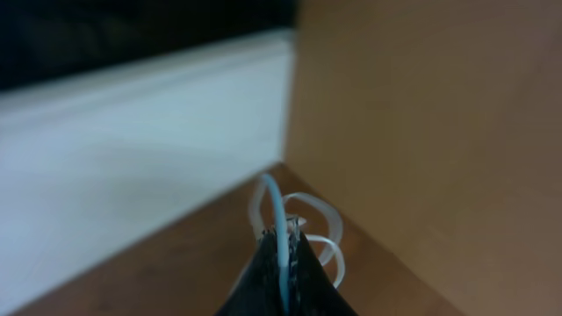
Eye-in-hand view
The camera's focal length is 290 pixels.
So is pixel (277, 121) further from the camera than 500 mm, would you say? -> yes
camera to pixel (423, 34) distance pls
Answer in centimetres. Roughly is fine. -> 42 cm
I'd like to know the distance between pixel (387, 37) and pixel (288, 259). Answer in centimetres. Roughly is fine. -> 48 cm
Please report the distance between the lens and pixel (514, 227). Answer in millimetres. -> 459 mm
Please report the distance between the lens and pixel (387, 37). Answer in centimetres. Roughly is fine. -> 46 cm
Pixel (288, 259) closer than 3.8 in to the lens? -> yes
